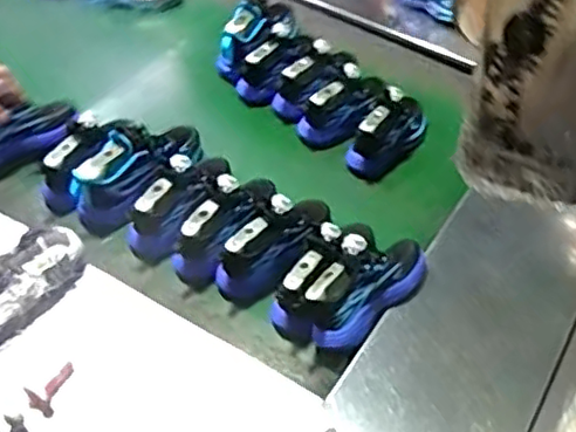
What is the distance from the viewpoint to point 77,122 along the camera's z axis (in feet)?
3.812

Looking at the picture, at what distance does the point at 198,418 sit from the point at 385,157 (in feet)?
1.808

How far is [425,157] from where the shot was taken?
1242 mm

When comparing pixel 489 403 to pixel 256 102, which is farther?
pixel 256 102

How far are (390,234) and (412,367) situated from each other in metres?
0.276

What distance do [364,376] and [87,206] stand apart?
0.498 metres

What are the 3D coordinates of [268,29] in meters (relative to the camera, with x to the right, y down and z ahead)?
(-0.032, -0.350, 1.318)

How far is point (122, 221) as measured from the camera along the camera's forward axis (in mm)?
1121

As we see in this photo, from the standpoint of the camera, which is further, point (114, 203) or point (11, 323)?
point (114, 203)

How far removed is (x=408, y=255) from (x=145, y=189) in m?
0.418

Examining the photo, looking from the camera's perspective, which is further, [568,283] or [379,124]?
[379,124]

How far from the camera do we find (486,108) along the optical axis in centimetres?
51.6

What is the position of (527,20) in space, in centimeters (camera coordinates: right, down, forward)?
(16.3, -13.3, 45.6)

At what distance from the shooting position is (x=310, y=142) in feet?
4.148

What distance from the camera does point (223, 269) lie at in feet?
3.381

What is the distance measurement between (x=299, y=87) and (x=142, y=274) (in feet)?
1.459

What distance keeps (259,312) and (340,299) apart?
0.153 meters

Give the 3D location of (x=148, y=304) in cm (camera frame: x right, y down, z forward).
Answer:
(-18.6, 12.1, 98.9)

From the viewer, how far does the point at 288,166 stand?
1268mm

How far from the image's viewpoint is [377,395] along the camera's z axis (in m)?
0.914

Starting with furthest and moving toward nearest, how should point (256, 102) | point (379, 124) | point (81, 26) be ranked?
point (81, 26) → point (256, 102) → point (379, 124)

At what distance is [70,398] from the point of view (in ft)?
3.002

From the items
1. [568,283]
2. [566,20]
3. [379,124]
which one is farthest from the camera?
[379,124]
